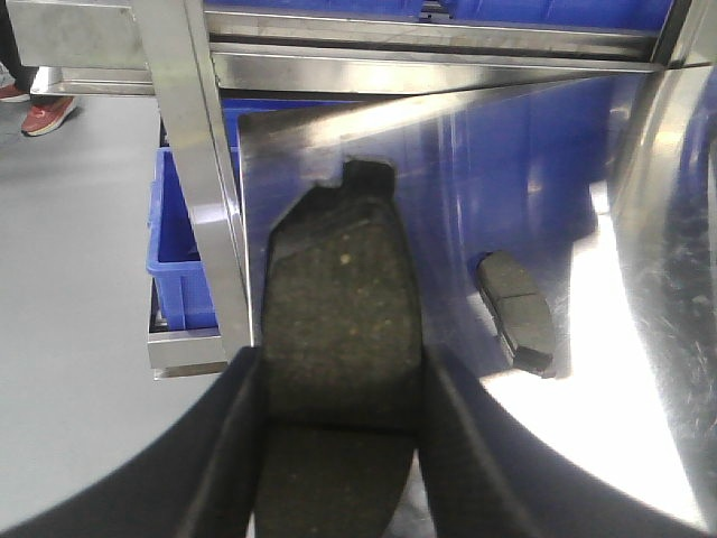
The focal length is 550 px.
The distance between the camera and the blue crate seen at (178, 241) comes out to 965 mm.
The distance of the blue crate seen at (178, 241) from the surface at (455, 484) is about 932 mm.
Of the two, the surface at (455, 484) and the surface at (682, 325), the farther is the surface at (682, 325).
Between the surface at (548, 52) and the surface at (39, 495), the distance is 1256 mm.
